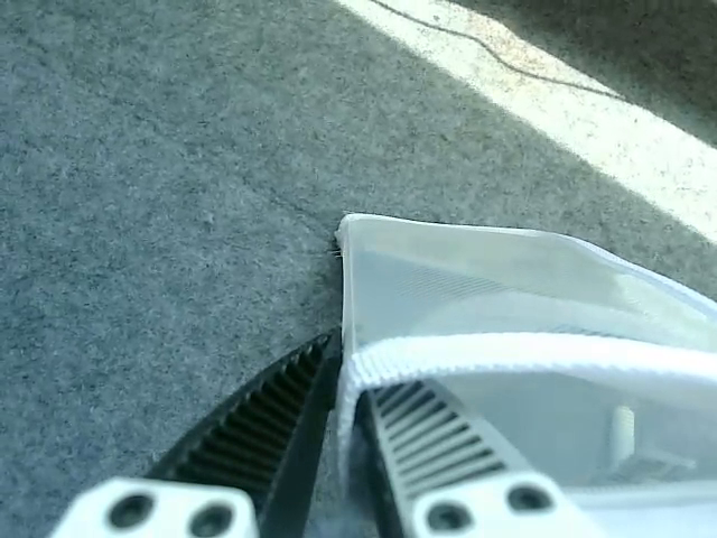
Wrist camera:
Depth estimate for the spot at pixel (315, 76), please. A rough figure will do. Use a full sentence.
Seen from the camera, the spot at pixel (315, 76) lies at a depth of 13 inches.
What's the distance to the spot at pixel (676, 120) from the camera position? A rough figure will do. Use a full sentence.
The range from the camera to the spot at pixel (676, 120) is 14 inches.
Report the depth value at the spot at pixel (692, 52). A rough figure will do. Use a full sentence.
From the viewpoint of this photo, the spot at pixel (692, 52) is 14 inches away.
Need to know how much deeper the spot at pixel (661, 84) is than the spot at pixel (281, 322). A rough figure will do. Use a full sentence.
From the viewpoint, the spot at pixel (661, 84) is farther than the spot at pixel (281, 322) by approximately 3 inches.
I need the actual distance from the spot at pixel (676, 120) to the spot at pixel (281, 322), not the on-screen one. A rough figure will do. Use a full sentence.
The distance of the spot at pixel (676, 120) from the spot at pixel (281, 322) is about 12 inches.
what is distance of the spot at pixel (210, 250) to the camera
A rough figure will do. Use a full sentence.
From the viewpoint of this photo, the spot at pixel (210, 250) is 11 inches away.
